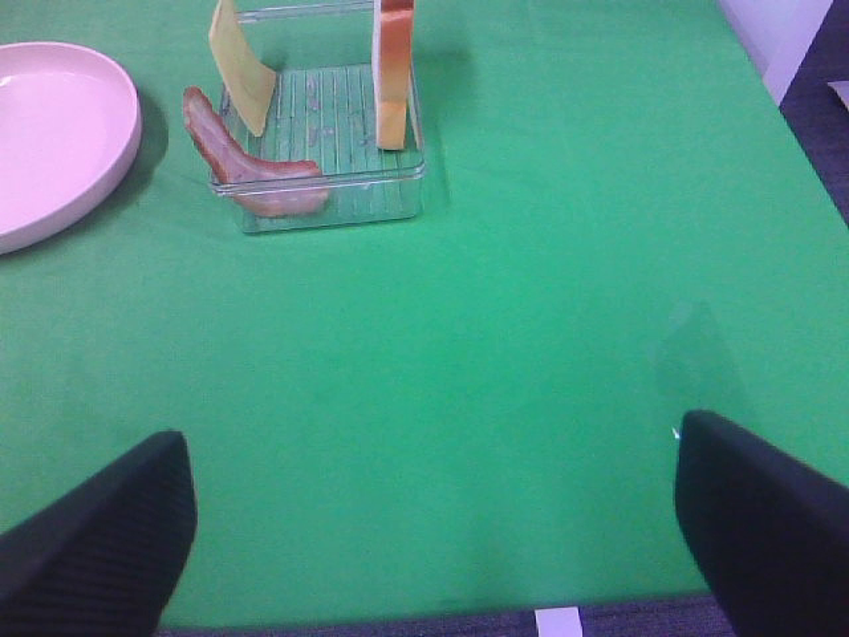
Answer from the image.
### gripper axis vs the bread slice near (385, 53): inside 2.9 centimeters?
No.

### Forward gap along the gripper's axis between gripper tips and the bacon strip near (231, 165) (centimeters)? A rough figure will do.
32 centimeters.

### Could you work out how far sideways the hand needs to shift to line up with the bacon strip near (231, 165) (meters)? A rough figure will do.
0.11 meters left, more or less.

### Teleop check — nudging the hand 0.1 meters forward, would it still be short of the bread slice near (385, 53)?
Yes.

